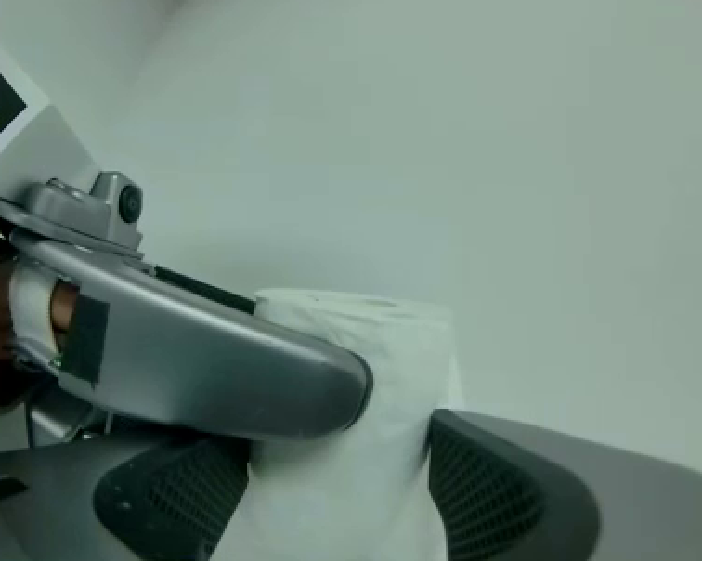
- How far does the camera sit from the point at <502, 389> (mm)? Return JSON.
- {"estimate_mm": 292}
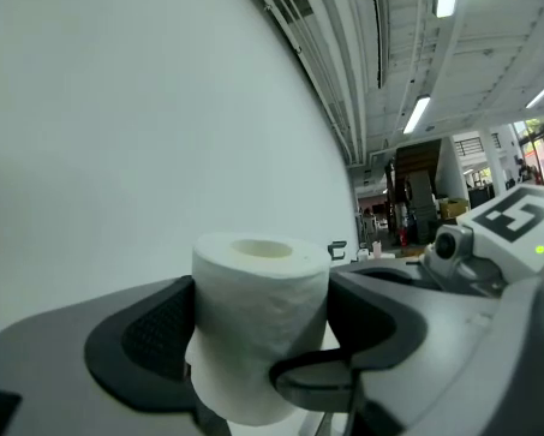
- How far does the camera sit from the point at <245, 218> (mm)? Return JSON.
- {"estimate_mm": 395}
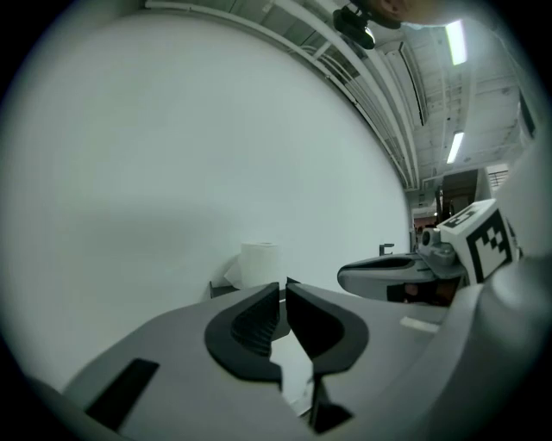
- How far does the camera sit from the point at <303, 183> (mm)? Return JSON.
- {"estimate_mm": 456}
